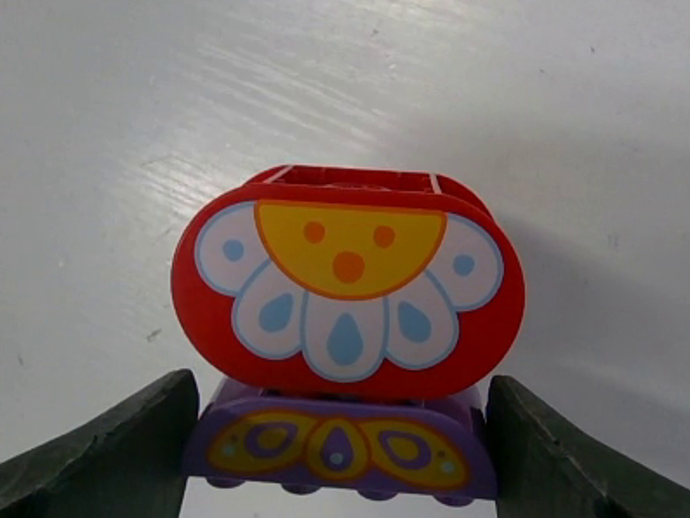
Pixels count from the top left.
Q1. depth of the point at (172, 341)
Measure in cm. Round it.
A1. ~23 centimeters.

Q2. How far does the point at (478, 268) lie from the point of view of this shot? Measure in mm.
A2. ~115 millimeters.

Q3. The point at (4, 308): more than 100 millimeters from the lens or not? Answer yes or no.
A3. Yes.

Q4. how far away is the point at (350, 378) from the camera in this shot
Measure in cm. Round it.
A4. ~12 centimeters.

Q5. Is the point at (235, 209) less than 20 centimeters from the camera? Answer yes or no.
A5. Yes.

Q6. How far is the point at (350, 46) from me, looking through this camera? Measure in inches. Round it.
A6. ~8 inches.

